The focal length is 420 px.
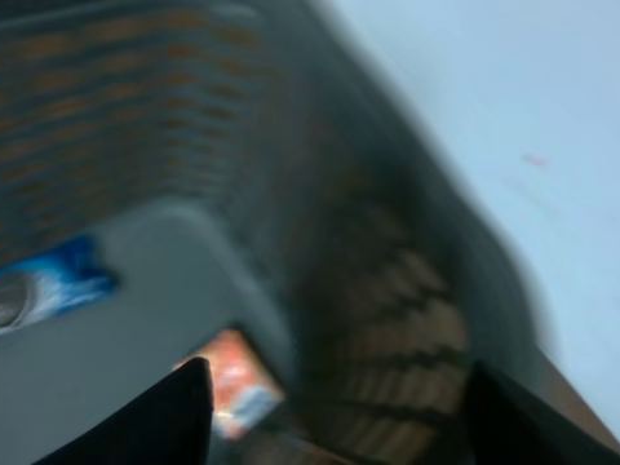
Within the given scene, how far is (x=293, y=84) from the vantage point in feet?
0.77

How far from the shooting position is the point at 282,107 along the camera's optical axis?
0.25m

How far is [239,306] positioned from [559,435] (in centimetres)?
35.2

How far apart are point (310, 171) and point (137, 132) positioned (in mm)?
125

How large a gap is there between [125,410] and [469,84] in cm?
41.6

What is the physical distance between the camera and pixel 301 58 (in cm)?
22.1

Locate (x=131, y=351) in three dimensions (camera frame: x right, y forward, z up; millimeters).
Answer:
(-148, 358, -100)

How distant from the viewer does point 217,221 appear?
0.40 meters

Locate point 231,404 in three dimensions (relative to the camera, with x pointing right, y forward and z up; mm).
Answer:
(-64, 349, -142)

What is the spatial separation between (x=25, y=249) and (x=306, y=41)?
0.27m

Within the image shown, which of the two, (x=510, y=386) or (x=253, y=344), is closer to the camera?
(x=510, y=386)

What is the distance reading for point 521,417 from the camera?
6.6 centimetres

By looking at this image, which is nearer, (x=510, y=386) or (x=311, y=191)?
(x=510, y=386)

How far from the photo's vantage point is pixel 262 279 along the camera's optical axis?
397mm

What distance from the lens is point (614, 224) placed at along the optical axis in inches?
14.35

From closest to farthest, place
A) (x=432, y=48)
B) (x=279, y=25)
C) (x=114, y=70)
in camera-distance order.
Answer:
(x=279, y=25)
(x=114, y=70)
(x=432, y=48)

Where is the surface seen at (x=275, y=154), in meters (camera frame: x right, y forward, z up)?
(-0.023, 0.285, 0.053)

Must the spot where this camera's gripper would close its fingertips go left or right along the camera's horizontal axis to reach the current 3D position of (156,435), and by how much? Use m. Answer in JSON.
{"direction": "left", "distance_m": 0.032}

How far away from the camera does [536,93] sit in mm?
357

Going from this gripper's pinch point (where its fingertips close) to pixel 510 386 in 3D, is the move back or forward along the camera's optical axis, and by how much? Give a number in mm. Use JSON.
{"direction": "back", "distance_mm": 19}

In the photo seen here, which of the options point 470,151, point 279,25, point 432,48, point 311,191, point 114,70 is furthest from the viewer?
point 470,151

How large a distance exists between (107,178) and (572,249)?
0.43m

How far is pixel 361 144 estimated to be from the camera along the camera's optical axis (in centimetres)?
23.3

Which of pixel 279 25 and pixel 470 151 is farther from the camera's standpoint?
pixel 470 151

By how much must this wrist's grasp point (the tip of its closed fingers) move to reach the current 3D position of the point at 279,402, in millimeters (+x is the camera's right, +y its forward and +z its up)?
(-31, 264, -111)

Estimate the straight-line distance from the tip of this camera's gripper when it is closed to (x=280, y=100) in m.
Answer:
0.19

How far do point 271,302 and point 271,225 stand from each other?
8.9 centimetres
